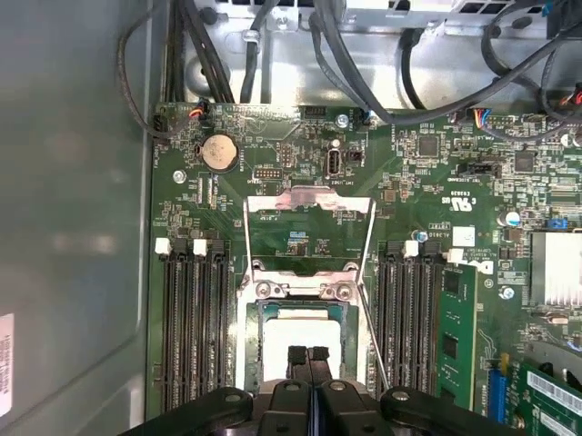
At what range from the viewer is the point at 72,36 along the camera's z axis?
0.134 metres

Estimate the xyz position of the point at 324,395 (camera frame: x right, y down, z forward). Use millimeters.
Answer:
(11, 53, 109)

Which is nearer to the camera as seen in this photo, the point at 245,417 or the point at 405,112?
the point at 245,417

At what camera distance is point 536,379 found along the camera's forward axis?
0.582ft

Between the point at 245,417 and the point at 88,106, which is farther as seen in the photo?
the point at 88,106

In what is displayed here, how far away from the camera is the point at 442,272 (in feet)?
0.664

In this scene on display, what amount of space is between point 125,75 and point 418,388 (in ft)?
0.755

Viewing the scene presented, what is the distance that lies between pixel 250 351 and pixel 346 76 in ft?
0.511

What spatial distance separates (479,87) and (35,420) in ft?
0.914

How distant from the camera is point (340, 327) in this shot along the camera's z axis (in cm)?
20.4

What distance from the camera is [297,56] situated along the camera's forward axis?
228 millimetres

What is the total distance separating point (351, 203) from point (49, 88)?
151mm

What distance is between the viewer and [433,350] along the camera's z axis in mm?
207

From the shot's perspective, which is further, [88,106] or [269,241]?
[269,241]

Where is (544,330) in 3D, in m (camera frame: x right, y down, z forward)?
(0.152, 0.064, 0.212)

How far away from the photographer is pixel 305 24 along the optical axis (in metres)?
0.227

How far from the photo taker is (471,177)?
0.699 ft
